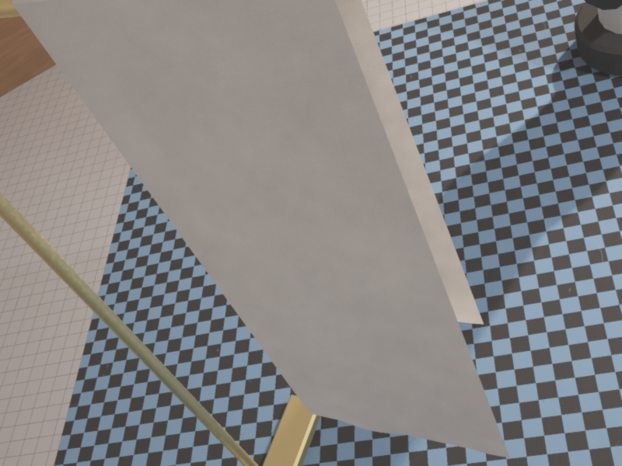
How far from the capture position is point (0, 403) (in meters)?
1.857

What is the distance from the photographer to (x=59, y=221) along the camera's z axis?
2.213 m

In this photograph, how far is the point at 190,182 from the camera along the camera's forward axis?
30.6 cm

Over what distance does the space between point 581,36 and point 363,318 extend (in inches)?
22.99

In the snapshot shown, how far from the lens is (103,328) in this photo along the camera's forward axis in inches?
33.07

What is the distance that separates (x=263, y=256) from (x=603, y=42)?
1.937 feet

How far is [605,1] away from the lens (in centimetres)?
75.4

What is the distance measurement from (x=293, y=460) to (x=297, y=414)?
41mm

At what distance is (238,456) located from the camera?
59.6 cm

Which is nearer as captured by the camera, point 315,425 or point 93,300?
point 93,300

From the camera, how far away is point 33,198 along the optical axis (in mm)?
2327

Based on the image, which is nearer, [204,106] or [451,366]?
[204,106]

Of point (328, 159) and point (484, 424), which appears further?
point (484, 424)

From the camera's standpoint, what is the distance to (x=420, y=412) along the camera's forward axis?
396 millimetres

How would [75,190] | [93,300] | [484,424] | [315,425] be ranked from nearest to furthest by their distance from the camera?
[484,424]
[93,300]
[315,425]
[75,190]

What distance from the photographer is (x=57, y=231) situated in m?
2.189

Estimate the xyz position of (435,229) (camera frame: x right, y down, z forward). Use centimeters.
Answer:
(4.6, -0.1, 30.1)

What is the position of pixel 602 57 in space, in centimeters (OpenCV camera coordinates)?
(28.6, -17.3, 79.7)

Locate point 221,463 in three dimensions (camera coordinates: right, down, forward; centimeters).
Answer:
(-7.5, 19.5, 68.7)

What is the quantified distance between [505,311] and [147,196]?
18.12 inches

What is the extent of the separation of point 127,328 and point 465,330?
0.315m

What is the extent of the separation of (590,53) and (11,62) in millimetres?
2336

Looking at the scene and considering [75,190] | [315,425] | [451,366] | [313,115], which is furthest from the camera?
[75,190]
